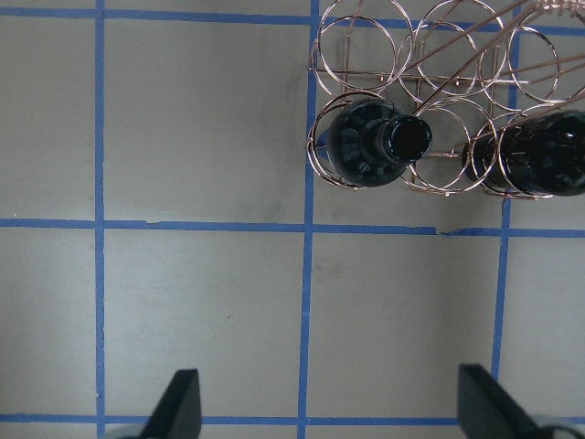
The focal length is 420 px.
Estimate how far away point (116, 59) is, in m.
0.48
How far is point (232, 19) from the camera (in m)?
0.48
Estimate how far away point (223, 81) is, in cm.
48.6
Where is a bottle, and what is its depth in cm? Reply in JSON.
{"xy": [375, 139], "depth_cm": 27.4}
